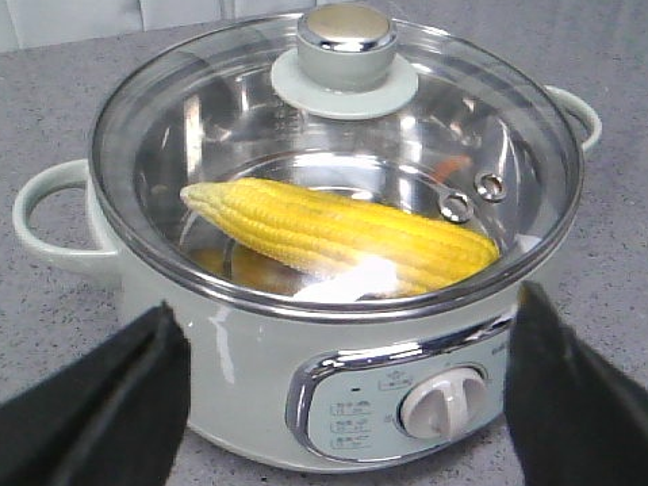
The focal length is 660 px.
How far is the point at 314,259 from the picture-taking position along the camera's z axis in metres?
0.344

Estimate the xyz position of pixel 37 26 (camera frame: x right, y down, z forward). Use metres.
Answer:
(-0.271, -0.206, 0.642)

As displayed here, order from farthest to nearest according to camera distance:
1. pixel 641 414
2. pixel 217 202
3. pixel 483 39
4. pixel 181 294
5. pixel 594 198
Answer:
pixel 483 39, pixel 594 198, pixel 217 202, pixel 181 294, pixel 641 414

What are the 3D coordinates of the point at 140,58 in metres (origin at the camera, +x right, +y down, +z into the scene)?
(-0.176, -0.177, 0.643)

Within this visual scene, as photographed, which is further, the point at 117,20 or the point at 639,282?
the point at 117,20

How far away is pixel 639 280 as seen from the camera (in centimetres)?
44.1

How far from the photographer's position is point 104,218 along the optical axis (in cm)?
29.3

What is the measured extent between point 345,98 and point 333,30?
1.16 inches

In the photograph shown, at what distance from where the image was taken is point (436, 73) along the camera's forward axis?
1.287 ft

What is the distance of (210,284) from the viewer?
0.255 m

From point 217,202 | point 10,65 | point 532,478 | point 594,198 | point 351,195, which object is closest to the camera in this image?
point 532,478

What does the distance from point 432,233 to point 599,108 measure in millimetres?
353

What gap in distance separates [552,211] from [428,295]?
7.7 centimetres

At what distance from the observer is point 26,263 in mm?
452

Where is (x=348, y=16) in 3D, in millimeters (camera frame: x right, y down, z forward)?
(11, -101, 294)

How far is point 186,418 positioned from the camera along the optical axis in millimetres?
109

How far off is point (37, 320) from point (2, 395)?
52 mm

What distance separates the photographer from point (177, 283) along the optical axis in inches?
10.33

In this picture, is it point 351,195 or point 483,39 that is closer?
point 351,195

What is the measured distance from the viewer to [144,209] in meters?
0.301

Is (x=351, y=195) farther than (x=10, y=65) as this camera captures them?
No

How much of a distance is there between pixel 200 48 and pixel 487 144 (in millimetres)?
173

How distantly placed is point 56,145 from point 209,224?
23.9cm
